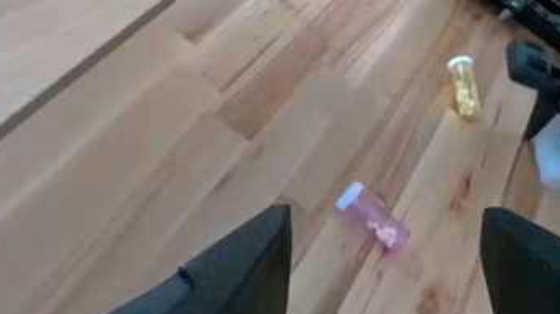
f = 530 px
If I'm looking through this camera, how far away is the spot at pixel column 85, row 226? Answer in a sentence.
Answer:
Along the camera's viewing axis, the spot at pixel column 85, row 226 is 0.378 metres out.
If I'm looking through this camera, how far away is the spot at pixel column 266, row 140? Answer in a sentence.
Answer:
Along the camera's viewing axis, the spot at pixel column 266, row 140 is 0.449 metres out.
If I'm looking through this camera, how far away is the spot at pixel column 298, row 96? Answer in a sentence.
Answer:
Along the camera's viewing axis, the spot at pixel column 298, row 96 is 0.479 metres out.
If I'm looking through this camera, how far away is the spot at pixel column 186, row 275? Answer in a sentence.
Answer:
Along the camera's viewing axis, the spot at pixel column 186, row 275 is 0.076 metres out.
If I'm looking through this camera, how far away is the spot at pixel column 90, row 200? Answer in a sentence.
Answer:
Along the camera's viewing axis, the spot at pixel column 90, row 200 is 0.387 metres out.
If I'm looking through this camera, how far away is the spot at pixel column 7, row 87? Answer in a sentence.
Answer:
Along the camera's viewing axis, the spot at pixel column 7, row 87 is 0.248 metres out.
